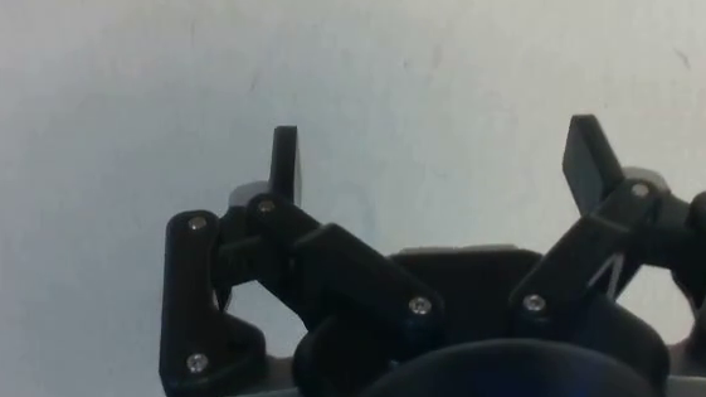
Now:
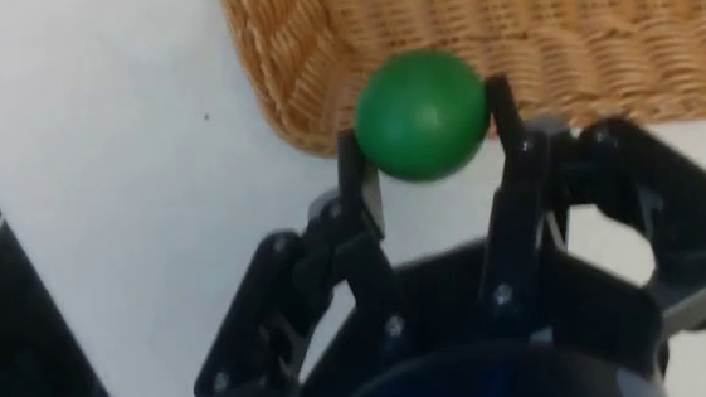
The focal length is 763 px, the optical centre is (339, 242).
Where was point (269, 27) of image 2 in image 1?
out of view
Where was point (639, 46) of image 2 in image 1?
out of view
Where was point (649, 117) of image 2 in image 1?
out of view
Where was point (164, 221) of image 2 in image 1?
out of view
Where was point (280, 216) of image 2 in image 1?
out of view
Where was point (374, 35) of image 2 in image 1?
out of view
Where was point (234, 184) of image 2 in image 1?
out of view
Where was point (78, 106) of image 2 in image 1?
out of view
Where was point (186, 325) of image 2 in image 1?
out of view
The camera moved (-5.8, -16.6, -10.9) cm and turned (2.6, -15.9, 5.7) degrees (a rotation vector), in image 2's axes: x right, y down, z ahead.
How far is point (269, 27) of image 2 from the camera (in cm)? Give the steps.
Match in image 1: out of view, so can't triangulate
Depth by eye ≈ 35.9 cm
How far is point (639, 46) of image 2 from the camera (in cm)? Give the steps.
Match in image 1: out of view, so can't triangulate
Depth by eye ≈ 36.2 cm
